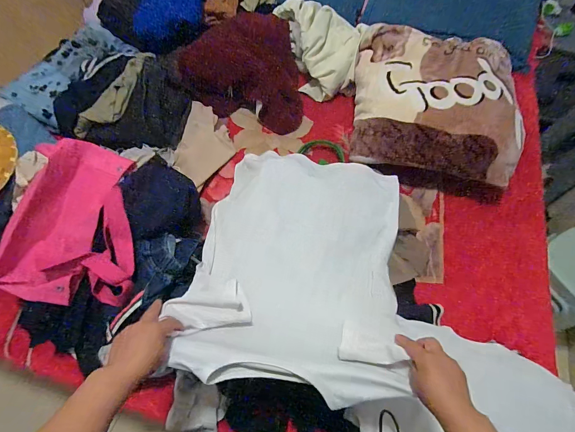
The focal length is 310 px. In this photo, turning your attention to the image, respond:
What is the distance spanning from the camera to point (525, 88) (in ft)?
4.436

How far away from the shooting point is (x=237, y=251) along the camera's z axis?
0.676 meters

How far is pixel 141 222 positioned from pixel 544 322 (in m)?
1.011

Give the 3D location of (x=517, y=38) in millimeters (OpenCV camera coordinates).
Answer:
(991, -762, 1357)

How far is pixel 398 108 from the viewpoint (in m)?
0.876

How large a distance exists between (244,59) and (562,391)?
1.260m

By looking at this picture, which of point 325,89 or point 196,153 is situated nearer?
point 196,153

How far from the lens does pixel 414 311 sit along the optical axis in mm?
768

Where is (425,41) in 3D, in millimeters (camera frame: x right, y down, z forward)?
(412, -521, 942)

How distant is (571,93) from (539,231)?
729 mm

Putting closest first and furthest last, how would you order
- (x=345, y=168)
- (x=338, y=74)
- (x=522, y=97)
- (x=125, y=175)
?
(x=125, y=175) < (x=345, y=168) < (x=338, y=74) < (x=522, y=97)

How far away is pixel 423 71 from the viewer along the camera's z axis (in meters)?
0.895

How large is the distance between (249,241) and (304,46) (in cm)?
77.2

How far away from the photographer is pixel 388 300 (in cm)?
61.7

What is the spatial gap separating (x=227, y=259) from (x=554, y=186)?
1388 millimetres

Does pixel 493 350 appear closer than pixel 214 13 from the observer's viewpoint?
Yes

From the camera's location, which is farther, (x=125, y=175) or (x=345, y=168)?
(x=345, y=168)

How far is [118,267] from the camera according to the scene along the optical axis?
24.62 inches

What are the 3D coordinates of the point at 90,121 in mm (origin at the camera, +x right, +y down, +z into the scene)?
(-559, -269, 890)

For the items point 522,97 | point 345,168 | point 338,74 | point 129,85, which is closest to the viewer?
point 345,168

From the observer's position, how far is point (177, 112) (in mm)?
999

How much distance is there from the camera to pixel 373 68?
3.095 feet

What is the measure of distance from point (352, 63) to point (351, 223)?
645mm
